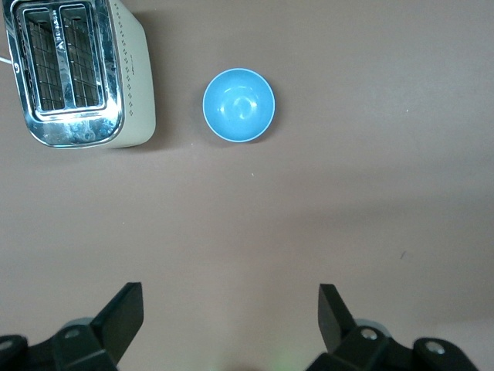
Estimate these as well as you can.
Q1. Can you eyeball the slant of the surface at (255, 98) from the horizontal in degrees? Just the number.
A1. 23

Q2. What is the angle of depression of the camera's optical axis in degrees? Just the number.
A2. 82

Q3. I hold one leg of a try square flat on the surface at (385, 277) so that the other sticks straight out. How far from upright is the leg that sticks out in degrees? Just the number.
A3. 0

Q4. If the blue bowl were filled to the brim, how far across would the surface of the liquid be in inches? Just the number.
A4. 4.9

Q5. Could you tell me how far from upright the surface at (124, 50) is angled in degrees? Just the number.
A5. 3

